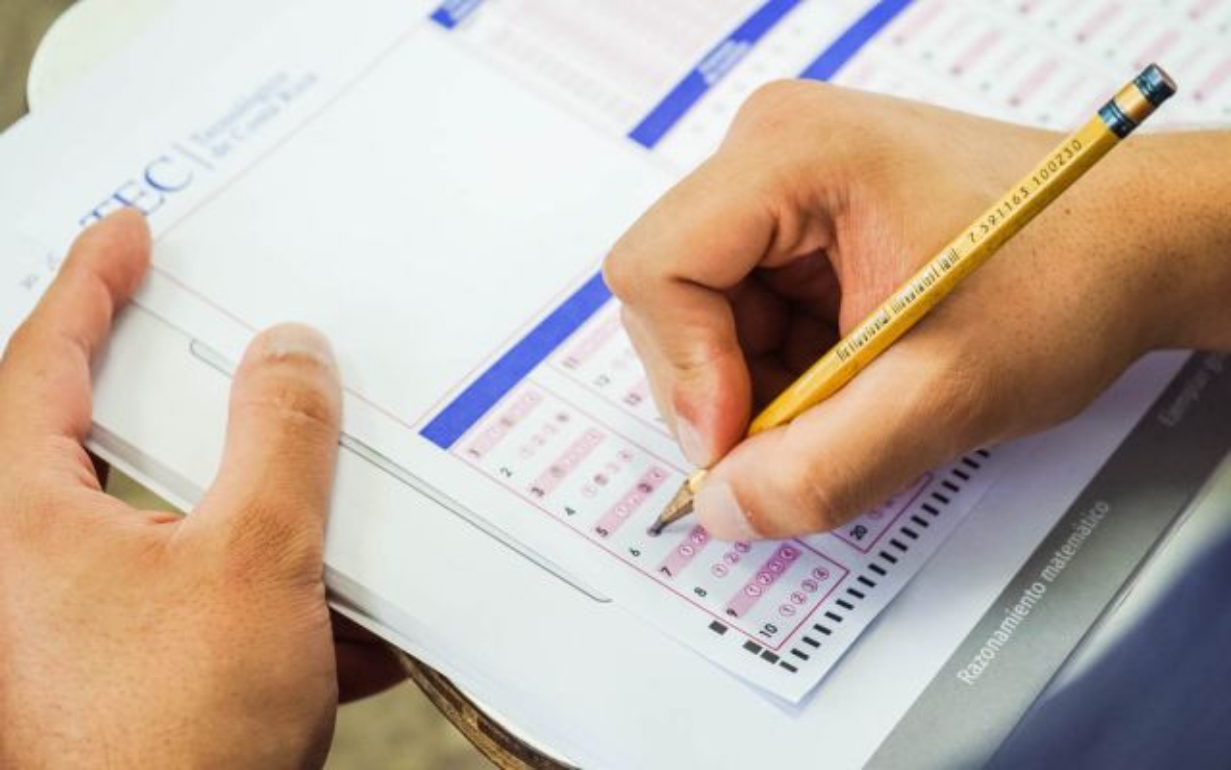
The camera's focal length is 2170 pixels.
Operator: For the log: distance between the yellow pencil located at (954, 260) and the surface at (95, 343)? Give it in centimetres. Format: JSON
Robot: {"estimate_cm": 20.3}
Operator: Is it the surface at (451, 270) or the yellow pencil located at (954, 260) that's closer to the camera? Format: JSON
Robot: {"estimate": "yellow pencil located at (954, 260)"}
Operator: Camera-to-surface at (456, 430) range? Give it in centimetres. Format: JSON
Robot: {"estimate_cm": 50.2}
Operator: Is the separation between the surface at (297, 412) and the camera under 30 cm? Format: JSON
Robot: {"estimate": false}
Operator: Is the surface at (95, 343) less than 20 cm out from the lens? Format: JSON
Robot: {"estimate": false}
